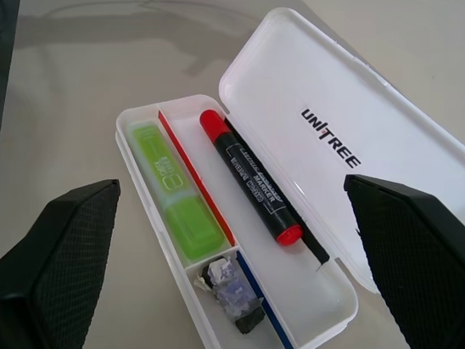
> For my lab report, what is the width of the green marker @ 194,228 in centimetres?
2.6 centimeters
